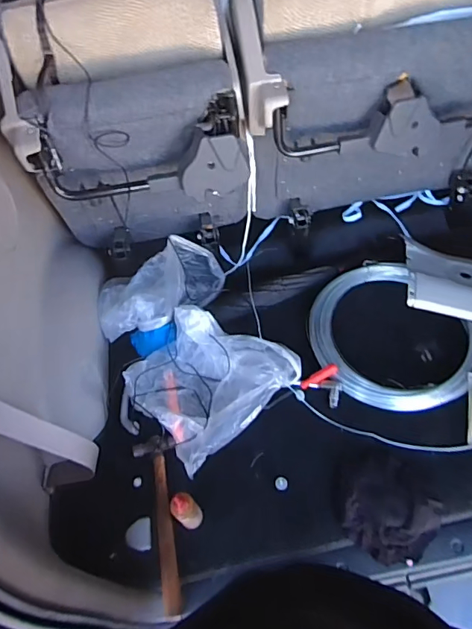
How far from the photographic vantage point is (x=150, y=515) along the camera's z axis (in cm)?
97.8

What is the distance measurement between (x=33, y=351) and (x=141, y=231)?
0.435 m

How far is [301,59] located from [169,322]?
2.095ft

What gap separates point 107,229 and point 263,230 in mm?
463

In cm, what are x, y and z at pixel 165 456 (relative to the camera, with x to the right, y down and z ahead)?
(-15.7, 31.4, 102.3)

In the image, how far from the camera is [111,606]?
0.834 m

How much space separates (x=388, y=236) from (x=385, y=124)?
0.440m

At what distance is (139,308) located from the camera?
1130mm

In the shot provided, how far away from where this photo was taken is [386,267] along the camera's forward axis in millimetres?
1224

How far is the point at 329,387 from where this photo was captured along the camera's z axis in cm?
107.7

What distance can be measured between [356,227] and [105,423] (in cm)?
90.3

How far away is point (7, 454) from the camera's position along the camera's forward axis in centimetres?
87.3

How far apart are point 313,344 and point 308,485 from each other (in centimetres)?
33.7

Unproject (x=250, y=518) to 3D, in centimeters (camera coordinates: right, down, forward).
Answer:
(3.1, 42.5, 96.7)

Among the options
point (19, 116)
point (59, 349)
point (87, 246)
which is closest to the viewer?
point (19, 116)

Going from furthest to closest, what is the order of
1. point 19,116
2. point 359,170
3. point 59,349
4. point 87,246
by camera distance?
1. point 87,246
2. point 359,170
3. point 59,349
4. point 19,116

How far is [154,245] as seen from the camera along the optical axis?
1.296m

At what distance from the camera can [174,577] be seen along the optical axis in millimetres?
885

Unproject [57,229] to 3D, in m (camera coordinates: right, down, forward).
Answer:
(-0.477, -0.227, 1.221)

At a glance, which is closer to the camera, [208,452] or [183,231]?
[208,452]

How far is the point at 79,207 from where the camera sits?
115.2 cm

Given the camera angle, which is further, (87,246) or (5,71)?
(87,246)
